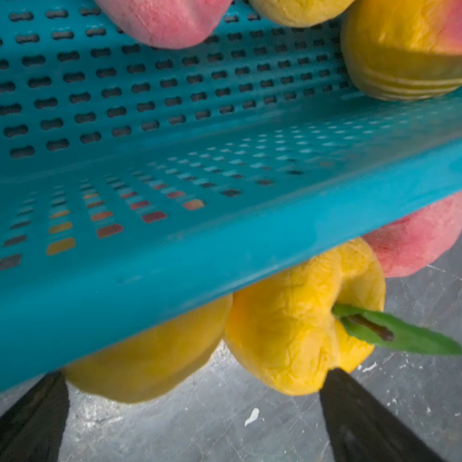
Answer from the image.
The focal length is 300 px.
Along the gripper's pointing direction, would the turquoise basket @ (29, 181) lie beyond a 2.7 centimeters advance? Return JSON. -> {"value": true}
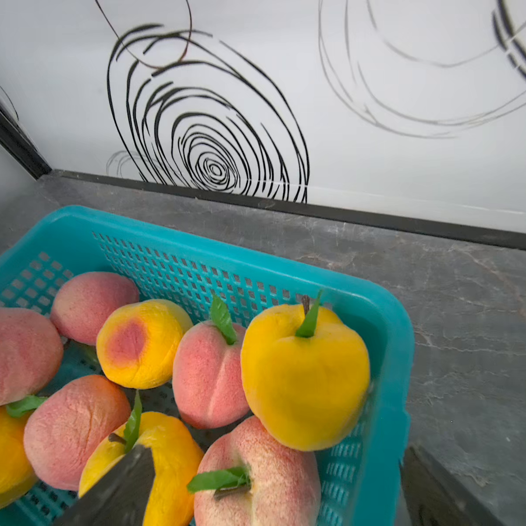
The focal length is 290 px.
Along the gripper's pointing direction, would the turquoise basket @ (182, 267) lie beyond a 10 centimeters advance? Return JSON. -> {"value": true}
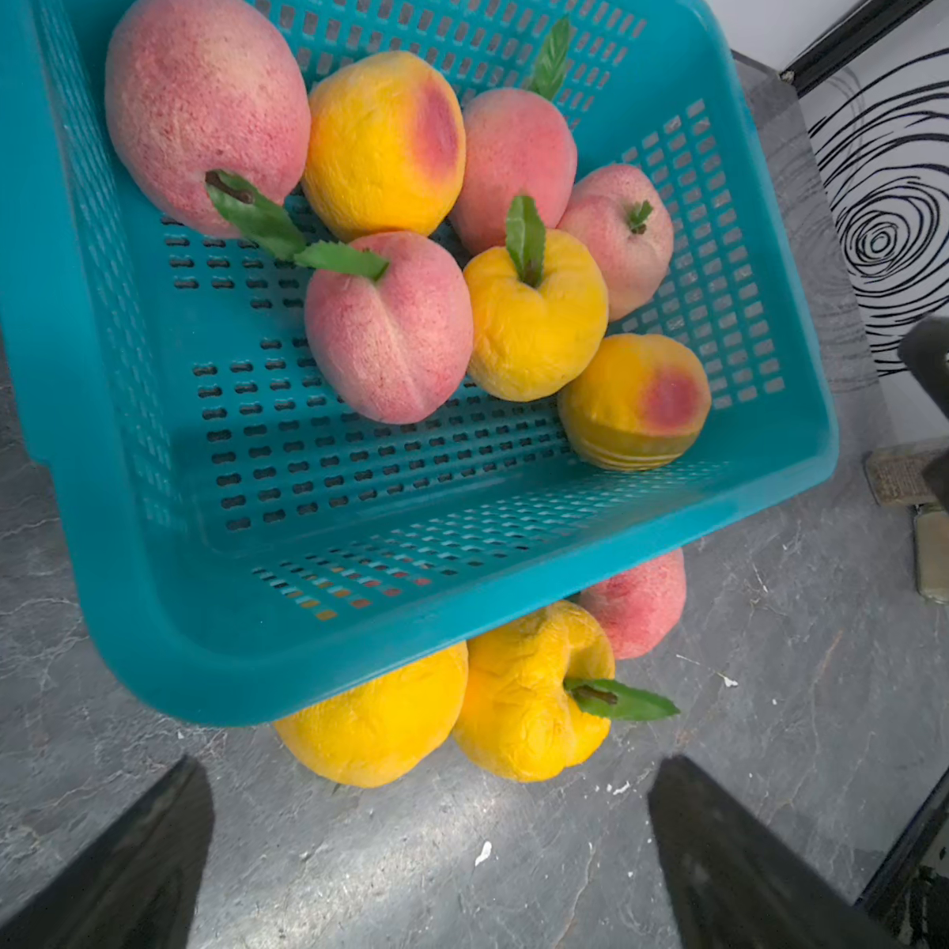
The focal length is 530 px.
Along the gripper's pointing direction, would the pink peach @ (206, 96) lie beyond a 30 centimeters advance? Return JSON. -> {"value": false}
